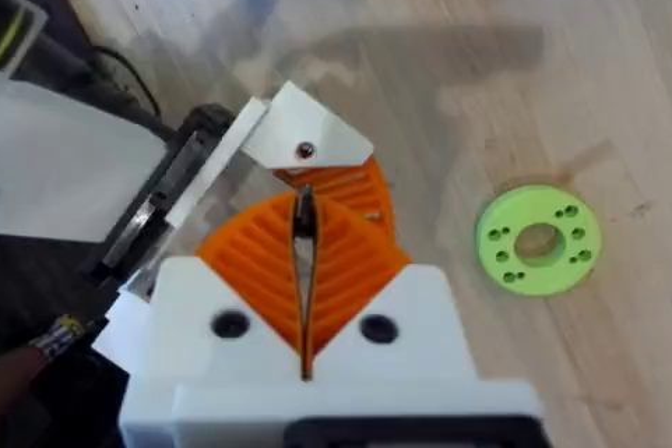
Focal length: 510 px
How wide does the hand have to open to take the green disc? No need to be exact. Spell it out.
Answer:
Ninety millimetres
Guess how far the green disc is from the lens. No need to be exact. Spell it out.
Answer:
Three hundred eighty-seven millimetres
